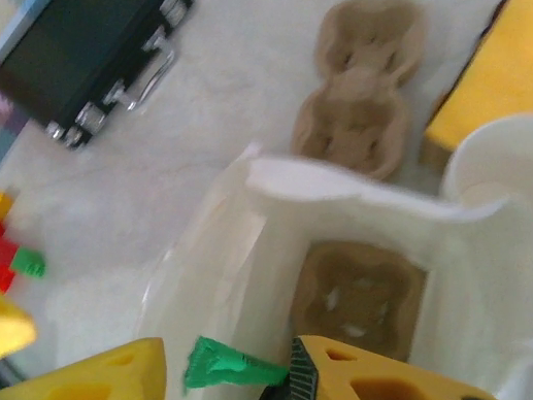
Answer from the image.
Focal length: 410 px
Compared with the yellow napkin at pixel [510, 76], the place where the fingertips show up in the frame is lower.
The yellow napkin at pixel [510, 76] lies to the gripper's right.
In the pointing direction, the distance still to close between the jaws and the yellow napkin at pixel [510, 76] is 33 centimetres.
